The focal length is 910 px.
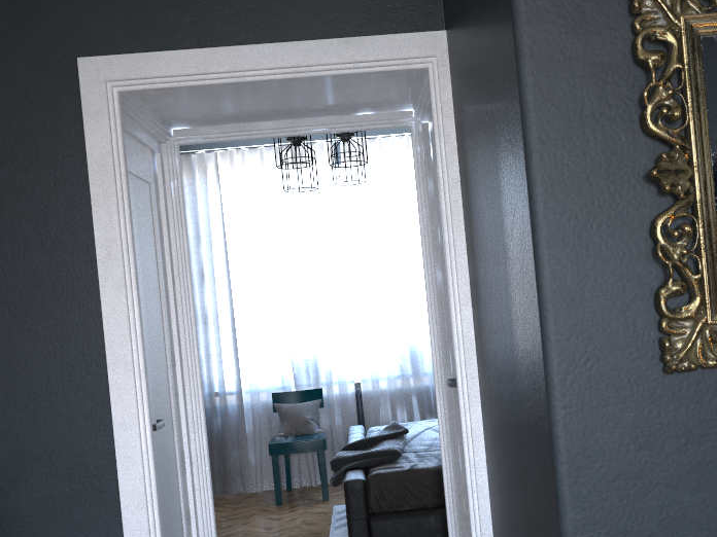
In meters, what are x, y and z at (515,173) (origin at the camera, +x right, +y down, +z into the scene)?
(0.33, -0.20, 1.90)

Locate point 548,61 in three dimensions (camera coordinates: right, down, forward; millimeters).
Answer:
(369, -403, 1772)

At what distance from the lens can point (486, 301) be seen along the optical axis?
2.50 m

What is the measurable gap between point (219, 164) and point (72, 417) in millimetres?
4793

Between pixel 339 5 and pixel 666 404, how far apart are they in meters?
1.74

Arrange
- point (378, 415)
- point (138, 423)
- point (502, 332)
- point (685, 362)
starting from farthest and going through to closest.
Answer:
point (378, 415) → point (138, 423) → point (502, 332) → point (685, 362)

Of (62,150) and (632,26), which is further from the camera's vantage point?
(62,150)

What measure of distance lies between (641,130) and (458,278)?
1155 mm

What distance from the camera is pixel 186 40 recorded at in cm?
292

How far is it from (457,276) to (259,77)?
879 mm

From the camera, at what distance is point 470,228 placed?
8.93ft

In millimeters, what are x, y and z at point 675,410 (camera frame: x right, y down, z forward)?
(621, 279, 1745)

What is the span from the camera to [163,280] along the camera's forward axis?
366cm

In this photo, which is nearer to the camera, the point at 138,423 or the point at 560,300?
the point at 560,300

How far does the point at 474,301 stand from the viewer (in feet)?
9.11

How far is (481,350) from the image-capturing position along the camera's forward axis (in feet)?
8.88

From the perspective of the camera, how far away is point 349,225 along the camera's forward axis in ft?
24.5

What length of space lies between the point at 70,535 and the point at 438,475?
7.42ft

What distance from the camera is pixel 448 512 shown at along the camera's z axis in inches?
149

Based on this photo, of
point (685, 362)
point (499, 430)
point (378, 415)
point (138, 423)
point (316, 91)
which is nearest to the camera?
point (685, 362)

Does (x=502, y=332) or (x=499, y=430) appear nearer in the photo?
(x=502, y=332)

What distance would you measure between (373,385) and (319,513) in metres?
1.33

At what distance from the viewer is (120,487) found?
2835 millimetres
